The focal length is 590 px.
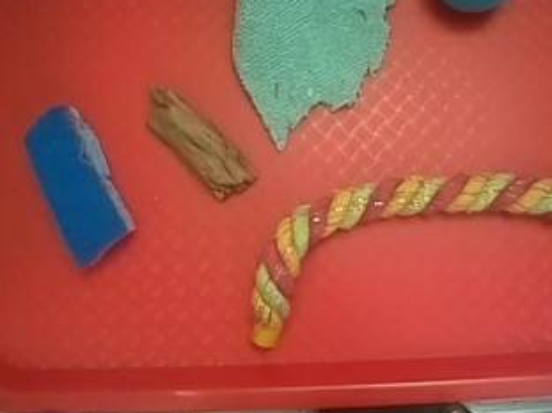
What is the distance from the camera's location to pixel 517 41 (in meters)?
0.27

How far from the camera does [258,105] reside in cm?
27.8

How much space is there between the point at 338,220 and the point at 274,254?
3.2 cm

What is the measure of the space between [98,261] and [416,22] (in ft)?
0.62

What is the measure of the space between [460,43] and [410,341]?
0.473 ft

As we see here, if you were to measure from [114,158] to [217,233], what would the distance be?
0.06 meters

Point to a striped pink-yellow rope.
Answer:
(439, 213)

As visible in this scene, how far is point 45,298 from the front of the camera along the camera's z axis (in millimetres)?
282

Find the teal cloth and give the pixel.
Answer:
[309, 31]

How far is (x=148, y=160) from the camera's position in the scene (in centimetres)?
28.4

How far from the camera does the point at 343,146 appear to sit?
0.28 m

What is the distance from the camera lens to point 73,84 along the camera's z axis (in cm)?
29.3

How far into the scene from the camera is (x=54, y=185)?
0.27m

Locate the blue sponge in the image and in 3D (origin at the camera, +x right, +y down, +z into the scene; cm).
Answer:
(78, 187), at (-8.8, -0.9, 26.8)

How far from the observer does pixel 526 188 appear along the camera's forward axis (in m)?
0.26

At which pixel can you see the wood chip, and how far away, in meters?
(199, 144), 0.269 meters

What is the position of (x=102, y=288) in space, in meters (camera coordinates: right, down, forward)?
(-0.081, 0.038, 0.280)

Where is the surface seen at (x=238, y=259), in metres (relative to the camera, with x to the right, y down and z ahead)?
(-0.018, 0.025, 0.275)
